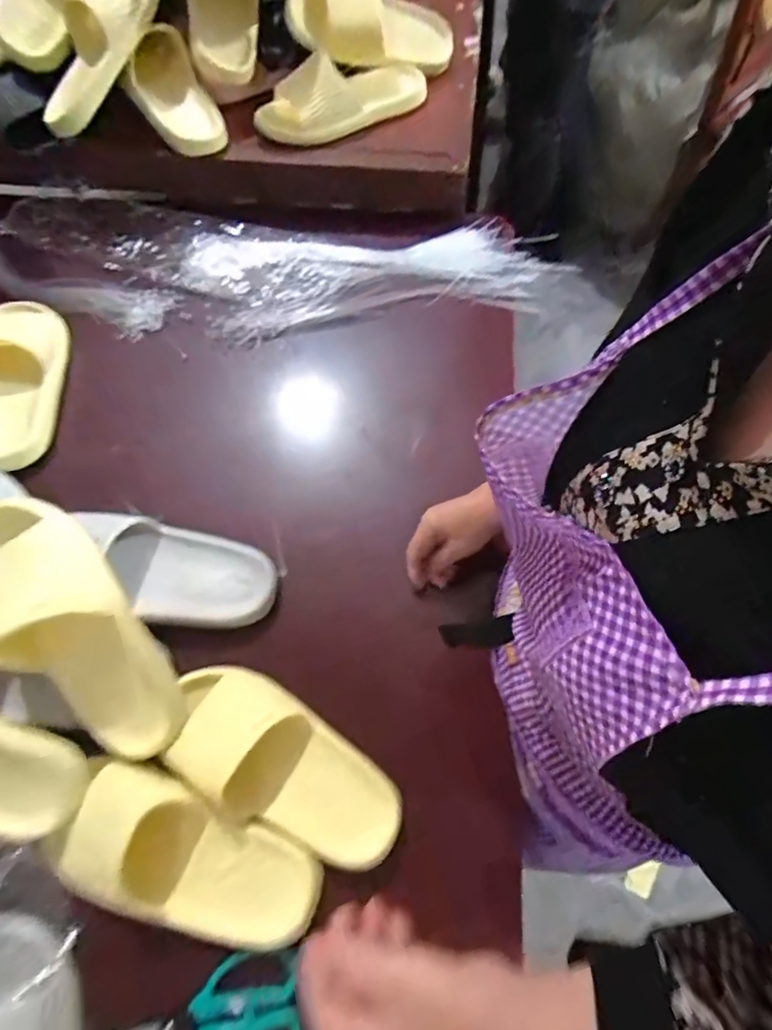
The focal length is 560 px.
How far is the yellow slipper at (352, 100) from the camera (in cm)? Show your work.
Edge pixels: (256, 130), (416, 68)
Physical size across the view ≈ 24.5 cm
Apparent size = √((416 - 256)² + (130 - 68)²) = 172 px
Depth = focal length × physical size / apparent size = 560 × 24.5 / 172 = 79.8 cm
